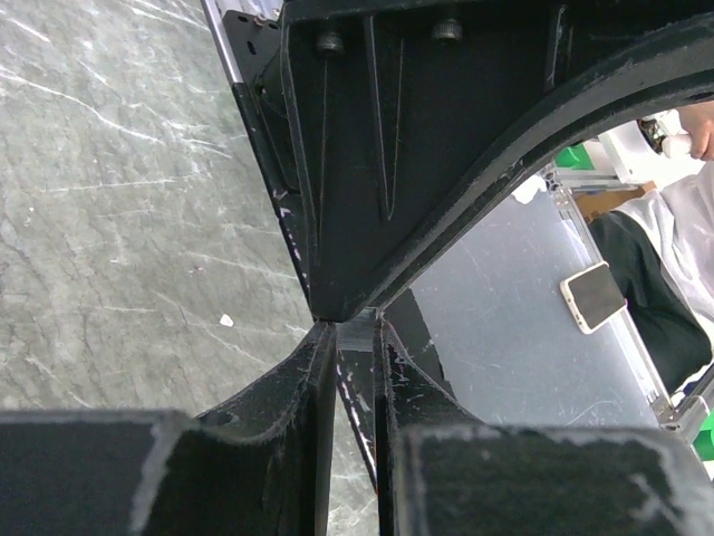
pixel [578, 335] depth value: 64 cm
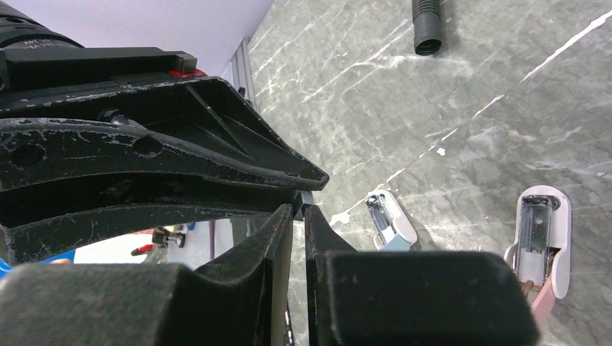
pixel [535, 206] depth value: 20 cm
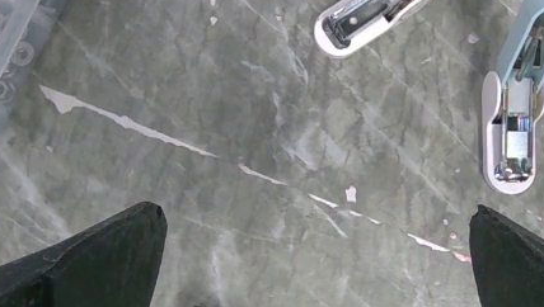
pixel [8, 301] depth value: 9 cm
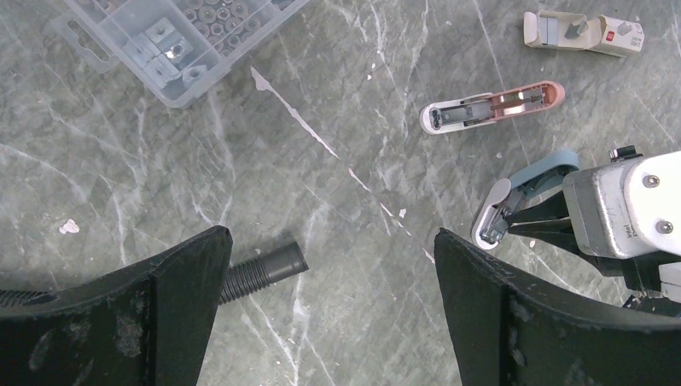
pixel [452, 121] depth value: 32 cm
